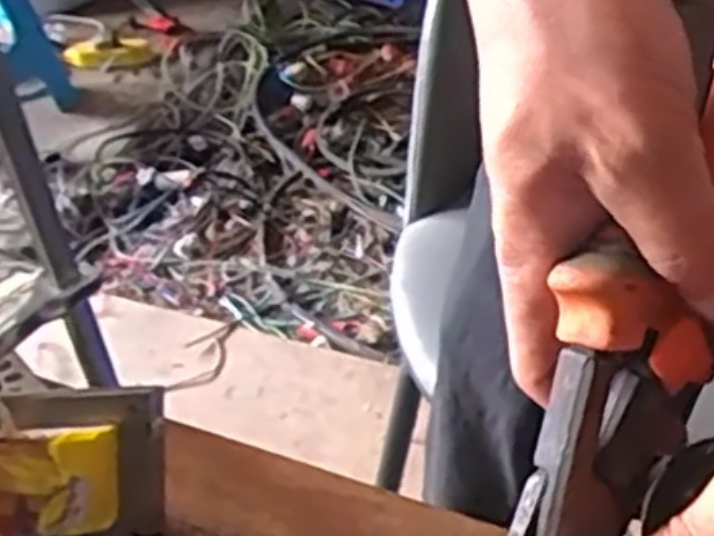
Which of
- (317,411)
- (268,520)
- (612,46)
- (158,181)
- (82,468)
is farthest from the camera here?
(158,181)

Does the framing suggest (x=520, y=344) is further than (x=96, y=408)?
No

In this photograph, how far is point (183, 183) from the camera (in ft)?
6.048

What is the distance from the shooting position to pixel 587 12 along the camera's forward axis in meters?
0.215

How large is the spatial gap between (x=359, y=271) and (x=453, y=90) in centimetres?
67.2

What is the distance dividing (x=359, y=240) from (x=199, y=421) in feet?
1.504

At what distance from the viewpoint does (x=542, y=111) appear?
0.222m

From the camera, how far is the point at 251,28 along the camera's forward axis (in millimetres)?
2271

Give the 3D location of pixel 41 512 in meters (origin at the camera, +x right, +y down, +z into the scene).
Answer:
(-0.132, 0.102, 0.438)

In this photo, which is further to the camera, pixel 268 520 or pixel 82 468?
pixel 268 520

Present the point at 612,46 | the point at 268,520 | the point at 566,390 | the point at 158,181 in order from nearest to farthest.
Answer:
the point at 612,46, the point at 566,390, the point at 268,520, the point at 158,181

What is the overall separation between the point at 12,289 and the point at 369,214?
59.9 centimetres

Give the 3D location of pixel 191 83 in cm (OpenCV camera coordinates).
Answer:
(-35.8, -40.4, 212.1)

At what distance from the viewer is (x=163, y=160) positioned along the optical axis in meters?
1.913

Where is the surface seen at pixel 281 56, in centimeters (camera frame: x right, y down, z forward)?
(-17.2, -48.5, 219.1)

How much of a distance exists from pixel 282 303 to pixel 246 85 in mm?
688

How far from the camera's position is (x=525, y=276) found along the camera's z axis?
0.244 metres

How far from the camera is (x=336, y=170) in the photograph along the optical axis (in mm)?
1871

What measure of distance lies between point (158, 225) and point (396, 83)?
598 millimetres

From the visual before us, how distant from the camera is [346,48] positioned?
7.181ft

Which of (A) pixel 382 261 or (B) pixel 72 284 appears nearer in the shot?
(B) pixel 72 284

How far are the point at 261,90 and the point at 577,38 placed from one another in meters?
1.931

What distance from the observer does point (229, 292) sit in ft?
5.360
